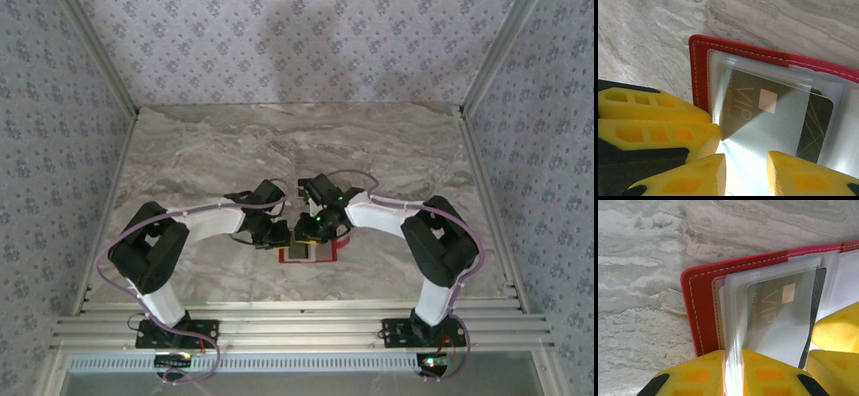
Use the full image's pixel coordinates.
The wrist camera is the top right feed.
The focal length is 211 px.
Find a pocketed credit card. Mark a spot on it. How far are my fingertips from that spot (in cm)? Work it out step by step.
Where the fingertips would meet: pixel (746, 162), depth ≈ 9.3 cm
Pocketed credit card: pixel (814, 125), depth ≈ 9.5 cm
Ahead = object depth - fingertip depth = 9.5 - 9.3 = 0.2 cm
Right of the fingertips ≈ 3.1 cm
Down from the fingertips ≈ -1.6 cm
Total distance = √(ahead² + right² + down²) = √(0.2² + 3.1² + (-1.6)²) = 3.5 cm
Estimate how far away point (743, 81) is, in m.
0.108
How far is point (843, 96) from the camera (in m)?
0.088
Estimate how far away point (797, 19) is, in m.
0.091
